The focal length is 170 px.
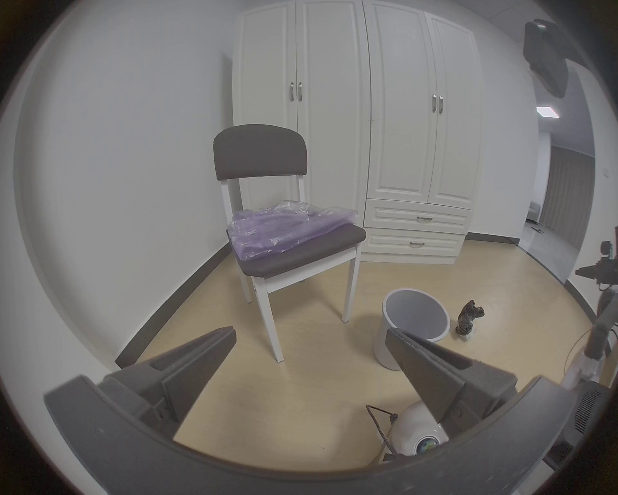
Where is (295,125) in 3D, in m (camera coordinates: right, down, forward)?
(-0.071, -0.674, 0.789)

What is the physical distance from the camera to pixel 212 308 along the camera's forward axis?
769 millimetres

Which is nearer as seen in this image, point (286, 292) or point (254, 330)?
point (254, 330)

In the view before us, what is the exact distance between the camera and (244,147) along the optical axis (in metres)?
0.53

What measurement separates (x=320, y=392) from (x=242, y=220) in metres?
0.58

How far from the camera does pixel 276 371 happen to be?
0.51m

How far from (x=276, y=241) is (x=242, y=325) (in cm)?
54.3

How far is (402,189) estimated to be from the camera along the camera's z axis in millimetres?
872

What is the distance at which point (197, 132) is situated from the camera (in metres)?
0.76

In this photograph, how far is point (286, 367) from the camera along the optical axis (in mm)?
528

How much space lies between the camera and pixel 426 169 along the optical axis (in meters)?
0.79

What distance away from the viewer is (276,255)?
36.8 cm

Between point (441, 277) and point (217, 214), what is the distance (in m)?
1.62

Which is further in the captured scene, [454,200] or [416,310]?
[454,200]

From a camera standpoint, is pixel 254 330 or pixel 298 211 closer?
pixel 298 211

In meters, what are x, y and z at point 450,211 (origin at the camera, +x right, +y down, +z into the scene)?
(0.922, -0.235, 0.865)

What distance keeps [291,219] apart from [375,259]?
0.89 m

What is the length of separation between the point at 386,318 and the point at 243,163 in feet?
2.31

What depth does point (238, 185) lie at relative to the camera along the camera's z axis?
105.1 centimetres

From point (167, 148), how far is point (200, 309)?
846 mm

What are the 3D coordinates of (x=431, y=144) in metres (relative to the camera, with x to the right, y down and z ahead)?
(0.703, -0.588, 0.718)

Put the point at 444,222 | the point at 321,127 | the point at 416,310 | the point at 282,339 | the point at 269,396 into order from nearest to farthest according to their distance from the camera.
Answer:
the point at 269,396 → the point at 416,310 → the point at 282,339 → the point at 321,127 → the point at 444,222

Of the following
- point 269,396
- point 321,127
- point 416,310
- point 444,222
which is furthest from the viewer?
point 444,222
